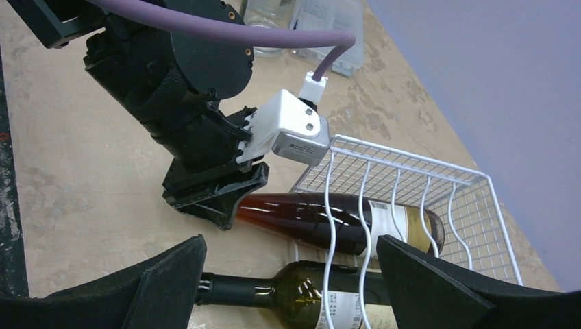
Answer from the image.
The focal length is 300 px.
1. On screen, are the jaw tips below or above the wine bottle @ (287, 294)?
In the camera image, the jaw tips are above the wine bottle @ (287, 294).
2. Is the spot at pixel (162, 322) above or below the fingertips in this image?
The spot at pixel (162, 322) appears below the fingertips in the image.
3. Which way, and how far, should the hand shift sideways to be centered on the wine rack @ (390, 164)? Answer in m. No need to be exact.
From here, 0.11 m right.
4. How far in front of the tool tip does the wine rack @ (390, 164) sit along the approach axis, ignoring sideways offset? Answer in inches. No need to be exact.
6 in ahead.
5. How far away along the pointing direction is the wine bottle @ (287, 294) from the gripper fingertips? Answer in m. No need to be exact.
Something like 0.05 m.
